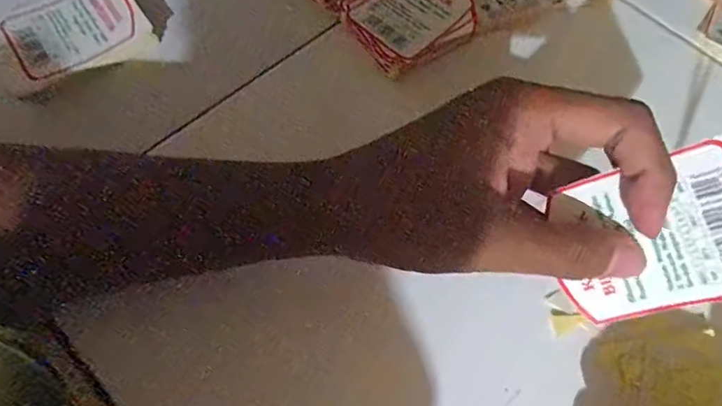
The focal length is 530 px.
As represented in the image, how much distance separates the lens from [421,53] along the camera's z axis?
31.4cm

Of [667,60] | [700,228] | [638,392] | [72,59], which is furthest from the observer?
[667,60]

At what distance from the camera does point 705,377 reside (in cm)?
25.3

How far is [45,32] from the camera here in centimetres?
32.2

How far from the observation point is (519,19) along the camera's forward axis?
0.353 m

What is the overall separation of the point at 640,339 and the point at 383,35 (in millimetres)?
217

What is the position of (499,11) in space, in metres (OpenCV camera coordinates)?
(0.095, -0.130, 0.354)

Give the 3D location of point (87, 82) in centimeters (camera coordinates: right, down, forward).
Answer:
(-16.3, -7.3, 32.4)

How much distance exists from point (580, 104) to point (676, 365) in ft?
0.509

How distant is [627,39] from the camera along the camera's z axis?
0.349 meters

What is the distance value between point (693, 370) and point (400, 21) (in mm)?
244

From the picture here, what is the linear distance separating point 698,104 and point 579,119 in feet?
0.658

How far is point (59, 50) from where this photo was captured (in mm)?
313

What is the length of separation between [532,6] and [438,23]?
0.086 metres

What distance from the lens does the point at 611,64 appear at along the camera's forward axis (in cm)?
34.2

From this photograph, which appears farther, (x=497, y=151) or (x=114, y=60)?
(x=114, y=60)

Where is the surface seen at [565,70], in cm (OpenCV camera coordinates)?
(13.4, -8.7, 34.0)

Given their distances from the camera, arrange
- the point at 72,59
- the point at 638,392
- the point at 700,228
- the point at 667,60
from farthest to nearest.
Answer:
the point at 667,60 > the point at 72,59 > the point at 638,392 > the point at 700,228

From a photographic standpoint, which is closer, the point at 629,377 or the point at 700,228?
the point at 700,228

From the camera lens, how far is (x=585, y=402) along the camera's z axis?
0.253m

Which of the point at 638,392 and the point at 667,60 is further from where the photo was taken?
the point at 667,60

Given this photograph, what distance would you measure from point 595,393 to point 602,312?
2.75 inches

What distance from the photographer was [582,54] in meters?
0.345
